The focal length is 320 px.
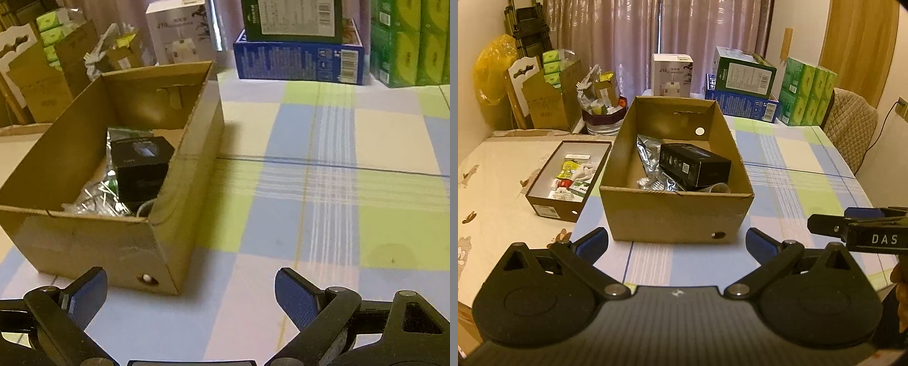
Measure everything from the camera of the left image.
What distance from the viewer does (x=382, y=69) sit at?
2.056 feet

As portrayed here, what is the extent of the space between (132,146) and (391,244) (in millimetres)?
350

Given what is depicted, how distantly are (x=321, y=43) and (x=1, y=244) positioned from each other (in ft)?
3.300

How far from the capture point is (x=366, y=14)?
1330 mm

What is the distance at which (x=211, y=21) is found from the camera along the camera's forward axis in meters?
0.685

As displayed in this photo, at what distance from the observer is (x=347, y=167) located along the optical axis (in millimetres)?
466

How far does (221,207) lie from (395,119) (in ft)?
1.234

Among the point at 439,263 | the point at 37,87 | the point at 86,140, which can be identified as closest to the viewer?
the point at 439,263

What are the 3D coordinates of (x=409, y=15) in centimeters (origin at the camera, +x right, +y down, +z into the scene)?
(38.3, -33.9, 51.4)

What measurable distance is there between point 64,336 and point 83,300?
3.7cm

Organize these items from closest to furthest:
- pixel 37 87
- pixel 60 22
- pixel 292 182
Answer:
1. pixel 292 182
2. pixel 37 87
3. pixel 60 22

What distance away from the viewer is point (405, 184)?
16.76 inches

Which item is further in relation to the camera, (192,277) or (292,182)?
(292,182)

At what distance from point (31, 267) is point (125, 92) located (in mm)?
340

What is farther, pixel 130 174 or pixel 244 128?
pixel 244 128

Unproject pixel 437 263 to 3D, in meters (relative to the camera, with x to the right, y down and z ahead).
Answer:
(0.263, 0.093, 0.323)

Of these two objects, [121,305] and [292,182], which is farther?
[292,182]

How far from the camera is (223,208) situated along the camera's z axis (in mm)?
438

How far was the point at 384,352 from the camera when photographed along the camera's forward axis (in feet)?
0.188

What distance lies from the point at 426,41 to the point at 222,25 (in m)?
1.259

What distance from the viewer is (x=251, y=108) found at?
2.019ft

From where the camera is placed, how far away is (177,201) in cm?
32.0

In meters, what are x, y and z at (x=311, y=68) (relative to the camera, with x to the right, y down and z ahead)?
(0.188, -0.243, 0.644)
